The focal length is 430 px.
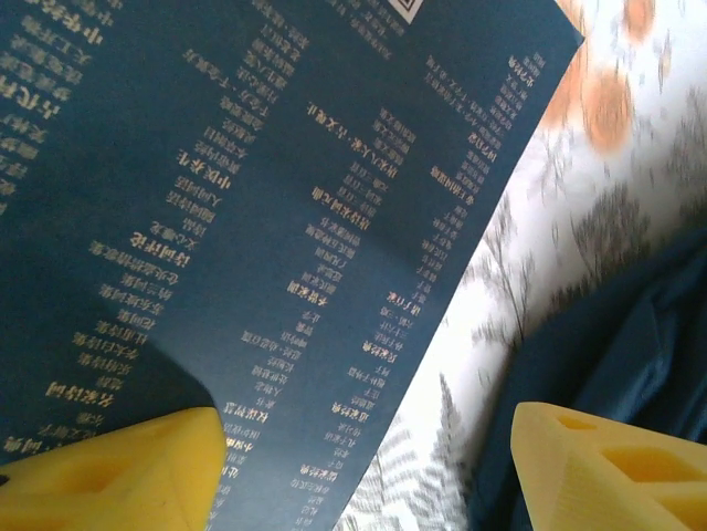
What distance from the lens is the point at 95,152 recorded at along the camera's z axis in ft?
0.236

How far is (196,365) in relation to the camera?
87mm

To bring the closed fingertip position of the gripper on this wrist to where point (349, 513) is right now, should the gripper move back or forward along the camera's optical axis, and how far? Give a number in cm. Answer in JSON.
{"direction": "forward", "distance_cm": 3.9}

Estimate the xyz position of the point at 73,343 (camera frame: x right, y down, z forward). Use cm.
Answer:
(-5.1, 1.4, 7.6)

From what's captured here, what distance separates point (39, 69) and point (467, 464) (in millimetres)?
167

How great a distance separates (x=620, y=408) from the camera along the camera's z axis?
12.6cm

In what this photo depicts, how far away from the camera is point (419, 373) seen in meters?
0.136

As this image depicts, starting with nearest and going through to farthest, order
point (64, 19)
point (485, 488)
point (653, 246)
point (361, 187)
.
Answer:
point (64, 19) → point (361, 187) → point (485, 488) → point (653, 246)

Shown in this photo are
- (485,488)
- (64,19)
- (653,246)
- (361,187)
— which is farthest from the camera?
(653,246)

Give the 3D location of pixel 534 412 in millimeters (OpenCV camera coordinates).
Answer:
(34, 28, 83)

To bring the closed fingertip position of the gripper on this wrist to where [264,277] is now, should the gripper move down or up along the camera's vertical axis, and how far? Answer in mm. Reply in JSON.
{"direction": "up", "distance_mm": 32}

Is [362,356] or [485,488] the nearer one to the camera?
[362,356]

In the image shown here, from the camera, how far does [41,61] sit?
2.62 inches

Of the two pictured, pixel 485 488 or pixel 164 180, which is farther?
pixel 485 488

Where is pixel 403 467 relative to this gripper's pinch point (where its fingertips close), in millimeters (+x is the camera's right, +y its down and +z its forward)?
(14, 32, 48)

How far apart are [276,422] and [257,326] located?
0.024 m

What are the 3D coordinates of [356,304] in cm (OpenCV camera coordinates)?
(0.0, 0.9, 10.3)

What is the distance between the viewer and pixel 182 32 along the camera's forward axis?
0.075 meters

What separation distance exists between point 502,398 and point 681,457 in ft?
0.308

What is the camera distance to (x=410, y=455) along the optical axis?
0.142 m

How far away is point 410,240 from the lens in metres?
0.107

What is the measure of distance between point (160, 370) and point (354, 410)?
48mm

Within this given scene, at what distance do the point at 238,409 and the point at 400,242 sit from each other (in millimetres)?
54

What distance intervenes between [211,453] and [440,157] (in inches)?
3.33

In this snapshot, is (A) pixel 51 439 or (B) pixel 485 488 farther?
(B) pixel 485 488

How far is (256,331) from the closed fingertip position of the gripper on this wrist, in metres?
0.031

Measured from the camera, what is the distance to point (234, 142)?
0.271 ft
